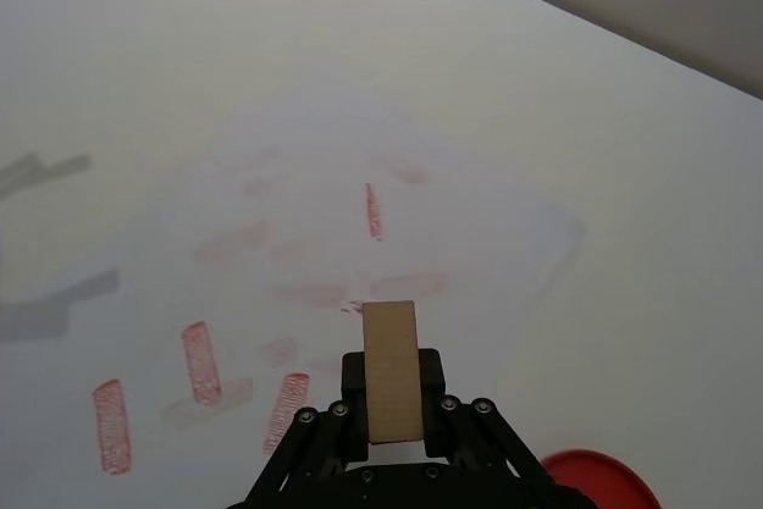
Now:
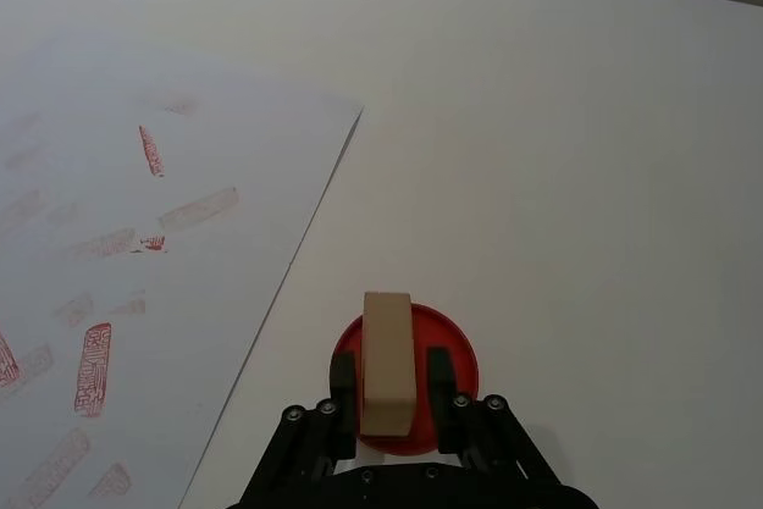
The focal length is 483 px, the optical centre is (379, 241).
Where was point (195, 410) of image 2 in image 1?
hidden
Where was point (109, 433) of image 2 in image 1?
hidden
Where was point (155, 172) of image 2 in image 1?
[374, 234]
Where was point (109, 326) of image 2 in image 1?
[307, 378]
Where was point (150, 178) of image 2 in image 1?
[368, 239]
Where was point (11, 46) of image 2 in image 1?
[266, 78]
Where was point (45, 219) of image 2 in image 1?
[267, 252]
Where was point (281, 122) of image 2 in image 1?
[503, 217]
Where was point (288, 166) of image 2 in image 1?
[504, 265]
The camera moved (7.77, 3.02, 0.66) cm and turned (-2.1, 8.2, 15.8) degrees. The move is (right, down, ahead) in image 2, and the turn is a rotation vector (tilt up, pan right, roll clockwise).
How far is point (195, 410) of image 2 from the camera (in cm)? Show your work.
In image 1: hidden, so can't triangulate
Estimated depth ≈ 21.2 cm
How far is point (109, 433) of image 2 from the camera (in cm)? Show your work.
In image 1: hidden, so can't triangulate
Estimated depth ≈ 20.8 cm
